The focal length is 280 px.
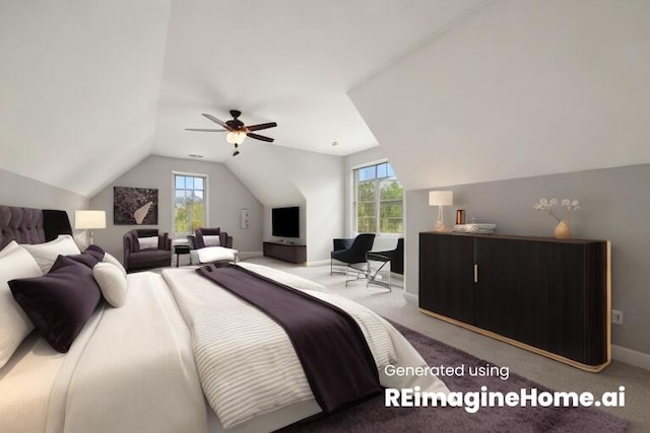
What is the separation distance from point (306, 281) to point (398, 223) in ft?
12.7

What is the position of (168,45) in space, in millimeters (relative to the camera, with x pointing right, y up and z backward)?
(-1460, 1597, -2643)

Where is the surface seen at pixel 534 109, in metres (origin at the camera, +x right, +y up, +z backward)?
(1.80, 0.92, -2.44)

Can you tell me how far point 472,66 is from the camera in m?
2.47

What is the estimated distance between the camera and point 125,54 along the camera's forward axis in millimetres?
2318

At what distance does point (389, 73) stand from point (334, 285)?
3.41 metres

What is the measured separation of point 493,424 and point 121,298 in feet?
8.08

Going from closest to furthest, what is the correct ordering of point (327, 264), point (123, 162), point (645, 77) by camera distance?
1. point (645, 77)
2. point (123, 162)
3. point (327, 264)

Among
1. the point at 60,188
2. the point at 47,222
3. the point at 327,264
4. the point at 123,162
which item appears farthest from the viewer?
the point at 327,264

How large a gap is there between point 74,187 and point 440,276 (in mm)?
5516

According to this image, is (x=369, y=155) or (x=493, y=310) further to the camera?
(x=369, y=155)

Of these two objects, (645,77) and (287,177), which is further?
(287,177)

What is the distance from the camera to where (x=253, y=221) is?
337 inches

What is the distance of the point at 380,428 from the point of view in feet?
5.14

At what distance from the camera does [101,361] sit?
122 centimetres

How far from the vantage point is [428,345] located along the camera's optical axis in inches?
103

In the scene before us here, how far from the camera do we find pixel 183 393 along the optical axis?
1.24m

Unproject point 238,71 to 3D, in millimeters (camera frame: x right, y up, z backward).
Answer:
(-956, 1599, -3127)

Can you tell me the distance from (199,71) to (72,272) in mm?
2406

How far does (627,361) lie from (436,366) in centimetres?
158

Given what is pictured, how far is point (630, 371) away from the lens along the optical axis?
7.19 ft

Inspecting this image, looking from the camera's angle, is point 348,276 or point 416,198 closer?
point 416,198

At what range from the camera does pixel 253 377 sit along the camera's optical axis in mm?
1345
